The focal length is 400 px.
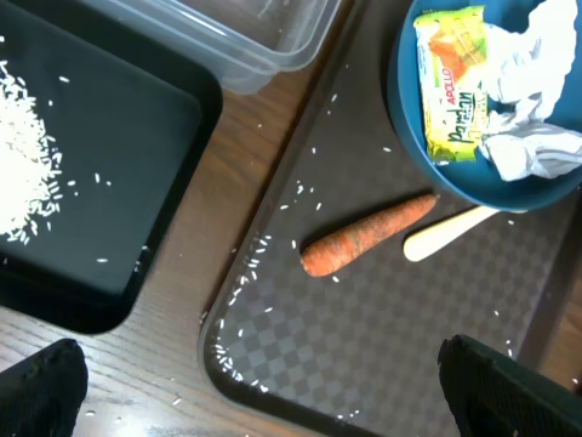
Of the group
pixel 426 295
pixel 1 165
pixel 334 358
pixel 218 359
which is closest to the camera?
pixel 1 165

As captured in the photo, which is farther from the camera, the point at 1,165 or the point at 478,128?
the point at 478,128

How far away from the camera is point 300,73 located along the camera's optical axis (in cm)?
31.3

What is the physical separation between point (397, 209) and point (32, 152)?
0.892 ft

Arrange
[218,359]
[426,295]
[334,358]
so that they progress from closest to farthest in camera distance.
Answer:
1. [218,359]
2. [334,358]
3. [426,295]

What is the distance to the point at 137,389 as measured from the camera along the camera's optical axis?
28.0cm

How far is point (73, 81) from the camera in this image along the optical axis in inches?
10.28

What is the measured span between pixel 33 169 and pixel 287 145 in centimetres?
18.4

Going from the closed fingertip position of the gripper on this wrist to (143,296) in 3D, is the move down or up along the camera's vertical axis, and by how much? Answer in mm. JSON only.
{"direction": "down", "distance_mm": 23}

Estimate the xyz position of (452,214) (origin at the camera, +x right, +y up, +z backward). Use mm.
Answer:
(141, 4, -357)

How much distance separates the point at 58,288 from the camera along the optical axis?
26.0cm

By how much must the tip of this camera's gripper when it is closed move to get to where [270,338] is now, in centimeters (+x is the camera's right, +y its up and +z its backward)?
(-0.8, -6.0, -21.3)

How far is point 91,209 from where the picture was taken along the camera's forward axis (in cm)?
26.6

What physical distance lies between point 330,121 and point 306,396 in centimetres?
22.2

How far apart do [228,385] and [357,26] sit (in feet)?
1.00

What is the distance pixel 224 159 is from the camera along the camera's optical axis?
298 millimetres

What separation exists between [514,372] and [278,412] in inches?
10.61

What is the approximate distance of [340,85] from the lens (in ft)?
1.06

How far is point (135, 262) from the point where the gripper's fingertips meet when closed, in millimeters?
209

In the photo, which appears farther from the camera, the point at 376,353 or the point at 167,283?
the point at 376,353

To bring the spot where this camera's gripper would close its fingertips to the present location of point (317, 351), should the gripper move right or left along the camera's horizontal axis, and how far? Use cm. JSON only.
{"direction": "right", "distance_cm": 2.9}

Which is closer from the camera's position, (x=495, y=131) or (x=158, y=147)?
(x=158, y=147)

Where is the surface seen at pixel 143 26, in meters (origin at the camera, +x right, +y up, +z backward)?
(-0.086, 0.113, -0.224)

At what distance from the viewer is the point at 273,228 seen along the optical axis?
1.008 ft

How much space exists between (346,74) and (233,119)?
0.10m

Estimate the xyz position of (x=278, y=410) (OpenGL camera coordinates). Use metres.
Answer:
(-0.010, -0.151, -0.309)

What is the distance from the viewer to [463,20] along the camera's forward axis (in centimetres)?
32.4
